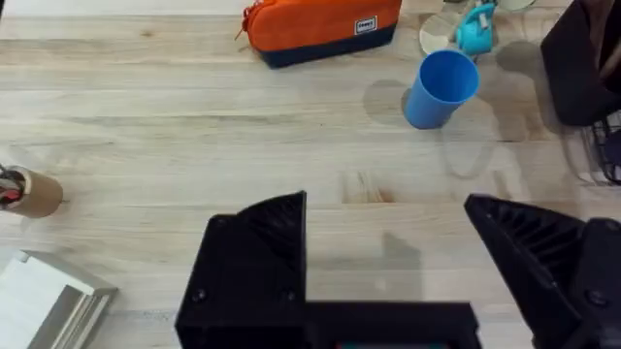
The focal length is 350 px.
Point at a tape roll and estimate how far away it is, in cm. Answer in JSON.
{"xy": [28, 192], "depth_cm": 45.7}
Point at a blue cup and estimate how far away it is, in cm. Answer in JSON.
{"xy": [441, 89], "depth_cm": 50.6}
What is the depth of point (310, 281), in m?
0.471
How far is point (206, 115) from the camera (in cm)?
53.8
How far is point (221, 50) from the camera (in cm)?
57.0
